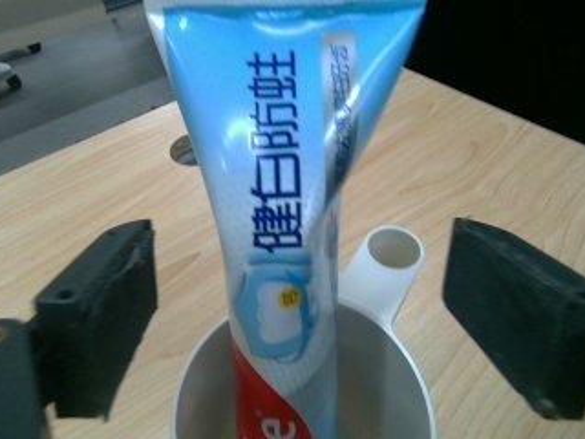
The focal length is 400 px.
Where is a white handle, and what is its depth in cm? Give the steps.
Location: (377, 277)
Endpoints: (354, 259), (410, 286)
Size in pixels = sqrt((410 - 354)^2 + (286 - 259)^2) = 62 px
Actual size ≈ 2.1 cm
Distance from the camera = focal length * actual size / size in pixels = 400 * 2.1 / 62 = 13.5 cm
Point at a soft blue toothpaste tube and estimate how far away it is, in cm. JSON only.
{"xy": [282, 68], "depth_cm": 8.7}
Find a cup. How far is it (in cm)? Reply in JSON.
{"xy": [384, 406], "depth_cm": 14.1}
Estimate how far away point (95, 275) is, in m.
0.071
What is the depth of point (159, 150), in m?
0.361
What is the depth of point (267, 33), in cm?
8.8
